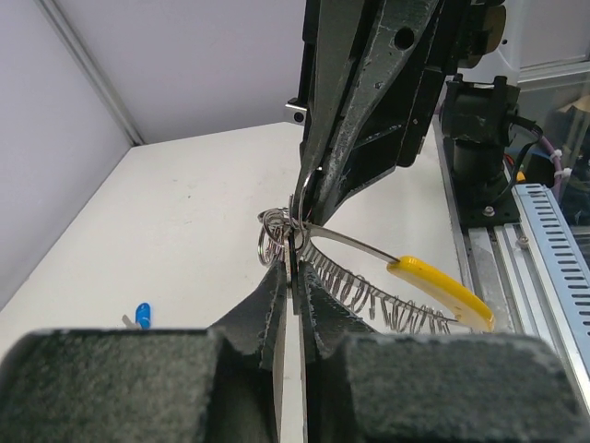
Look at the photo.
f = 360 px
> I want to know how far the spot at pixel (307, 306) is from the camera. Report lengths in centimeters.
Approximately 9.5 centimeters.
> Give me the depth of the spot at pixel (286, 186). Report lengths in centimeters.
The spot at pixel (286, 186) sits about 61.9 centimeters away.
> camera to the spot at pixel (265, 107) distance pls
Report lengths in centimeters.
About 82.8 centimeters from the camera.
